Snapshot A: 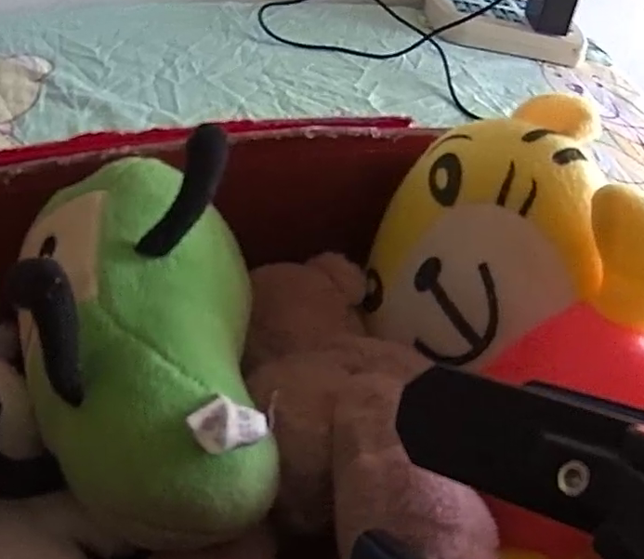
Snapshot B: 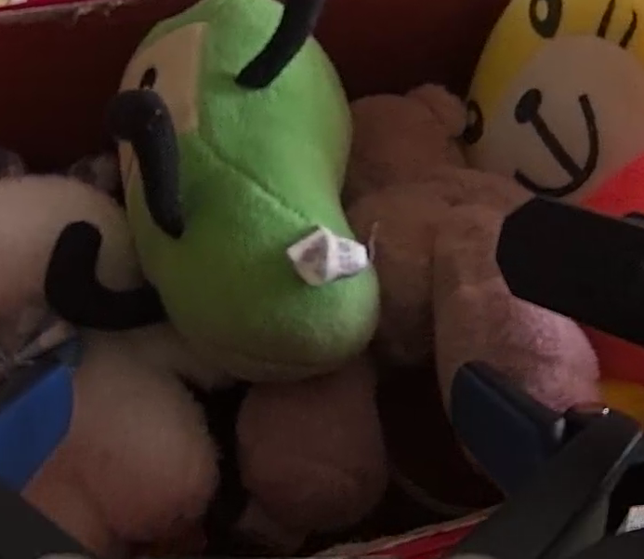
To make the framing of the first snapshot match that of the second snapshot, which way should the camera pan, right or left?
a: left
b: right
a

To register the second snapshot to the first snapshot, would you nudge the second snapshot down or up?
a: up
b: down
b

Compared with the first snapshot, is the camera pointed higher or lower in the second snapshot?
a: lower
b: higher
a

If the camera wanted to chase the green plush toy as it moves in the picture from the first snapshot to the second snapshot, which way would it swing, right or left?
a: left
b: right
b

